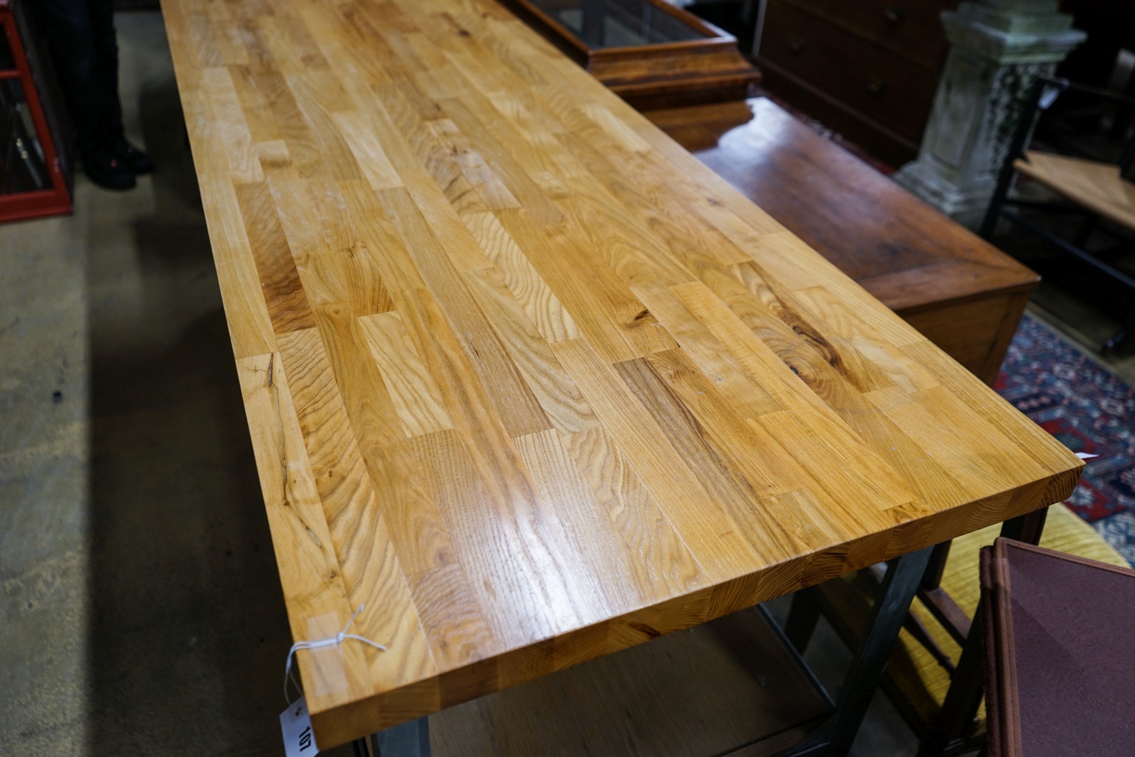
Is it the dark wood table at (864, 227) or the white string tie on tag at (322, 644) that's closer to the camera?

the white string tie on tag

